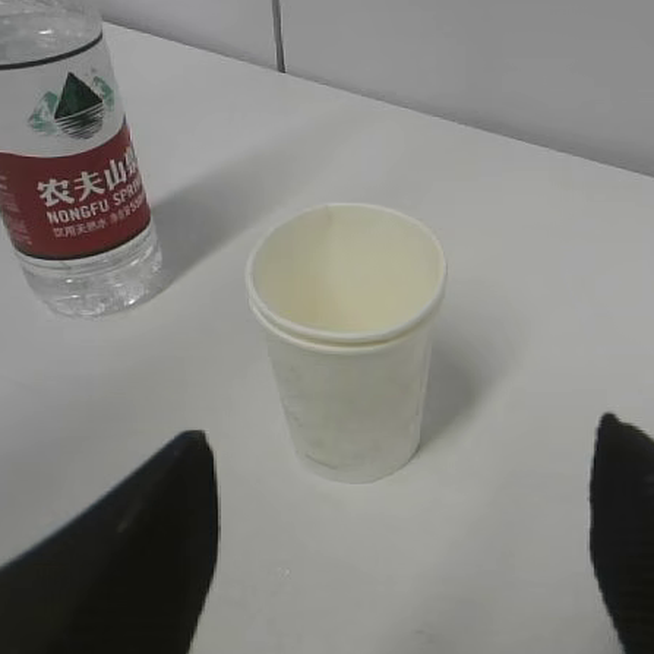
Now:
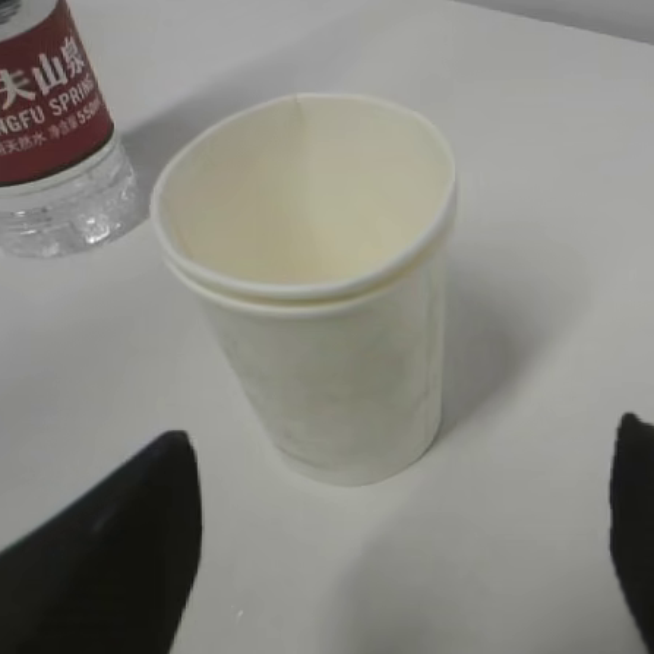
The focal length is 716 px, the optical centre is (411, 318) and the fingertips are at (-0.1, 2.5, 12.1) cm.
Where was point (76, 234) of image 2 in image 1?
[116, 298]
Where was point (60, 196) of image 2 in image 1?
[109, 268]
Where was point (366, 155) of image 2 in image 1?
[377, 246]
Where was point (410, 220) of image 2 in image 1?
[407, 292]
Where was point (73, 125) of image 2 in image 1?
[127, 212]
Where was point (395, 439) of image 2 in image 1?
[394, 446]
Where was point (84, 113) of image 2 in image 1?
[135, 203]
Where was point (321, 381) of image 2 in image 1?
[353, 399]
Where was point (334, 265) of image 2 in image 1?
[358, 320]
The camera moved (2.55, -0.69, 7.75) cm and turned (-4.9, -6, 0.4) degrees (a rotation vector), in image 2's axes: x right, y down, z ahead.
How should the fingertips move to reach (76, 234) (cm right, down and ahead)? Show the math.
Same point in image 1: (116, 298)
Lens distortion: small
Without the rotation = (116, 298) rotated by (4.9, 6, -0.4) degrees = (199, 240)
Parallax in x = 199 − 76 = 123 px
Pixels from centre = 199 − 411 = -212 px
Depth = (focal length × move right − pixels from centre × move ahead) / parallax = (716 × 2.55 − (-212) × 7.75) / 123 = (1825.8 − (-1643)) / 123 = 3468.8 / 123 = 28.2 cm
Right of the camera = (x − centre x) × depth / focal length = (76 − 411) × 28.2 / 716 = -13.2 cm
Down from the camera = (y − centre y) × depth / focal length = (234 − 318) × 28.2 / 716 = -3.3 cm
From the fingertips = (right, down, depth) − fingertips = (-13.2, -3.3, 28.2) − (-0.1, 2.5, 12.1) = (-13.1, -5.8, 16.1) cm
Is that point where the fingertips would close? no
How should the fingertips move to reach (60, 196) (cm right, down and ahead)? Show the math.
Same point in image 1: (109, 268)
Lens distortion: small
Without the rotation = (109, 268) rotated by (4.9, 6, -0.4) degrees = (191, 211)
Parallax in x = 191 − 60 = 131 px
Pixels from centre = 191 − 411 = -220 px
Depth = (focal length × move right − pixels from centre × move ahead) / parallax = (716 × 2.55 − (-220) × 7.75) / 131 = (1825.8 − (-1705)) / 131 = 3530.8 / 131 = 27.0 cm
Right of the camera ≈ -13.0 cm
Down from the camera ≈ -4.5 cm
From the fingertips = (right, down, depth) − fingertips = (-13.0, -4.5, 27.0) − (-0.1, 2.5, 12.1) = (-12.9, -7.0, 14.9) cm
Is that point where the fingertips would close? no
